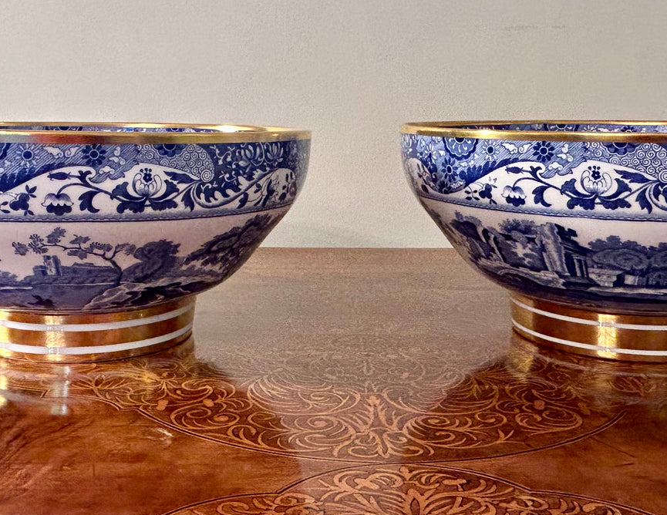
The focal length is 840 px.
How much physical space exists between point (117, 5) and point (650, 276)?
1218mm

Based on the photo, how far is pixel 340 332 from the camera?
2.34 feet

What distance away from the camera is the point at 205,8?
150 centimetres

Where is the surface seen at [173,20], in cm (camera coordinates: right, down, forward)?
(-29, -43, 150)

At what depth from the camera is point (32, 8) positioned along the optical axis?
152cm

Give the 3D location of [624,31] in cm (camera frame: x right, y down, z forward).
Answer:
(54, -42, 152)

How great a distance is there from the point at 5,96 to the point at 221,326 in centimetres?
105

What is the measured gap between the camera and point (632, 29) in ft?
4.98

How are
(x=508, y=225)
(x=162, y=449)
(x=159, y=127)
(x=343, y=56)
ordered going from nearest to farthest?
(x=162, y=449) → (x=508, y=225) → (x=159, y=127) → (x=343, y=56)

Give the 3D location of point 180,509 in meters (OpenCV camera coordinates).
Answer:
(-0.07, 0.12, 0.40)

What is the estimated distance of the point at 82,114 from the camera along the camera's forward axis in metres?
1.57

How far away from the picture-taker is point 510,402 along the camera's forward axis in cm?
55

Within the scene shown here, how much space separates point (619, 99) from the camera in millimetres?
1549

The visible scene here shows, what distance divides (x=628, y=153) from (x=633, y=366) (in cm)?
19

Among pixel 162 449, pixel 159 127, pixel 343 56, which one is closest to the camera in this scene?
pixel 162 449

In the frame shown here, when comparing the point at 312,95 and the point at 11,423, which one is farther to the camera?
the point at 312,95

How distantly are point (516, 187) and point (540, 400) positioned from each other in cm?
14

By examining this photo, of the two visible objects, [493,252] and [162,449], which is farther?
[493,252]

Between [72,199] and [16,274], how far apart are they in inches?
2.8

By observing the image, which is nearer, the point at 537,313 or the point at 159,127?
the point at 537,313

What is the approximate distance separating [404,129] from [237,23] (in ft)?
3.07

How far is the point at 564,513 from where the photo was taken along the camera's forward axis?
398mm

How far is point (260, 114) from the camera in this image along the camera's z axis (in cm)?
155
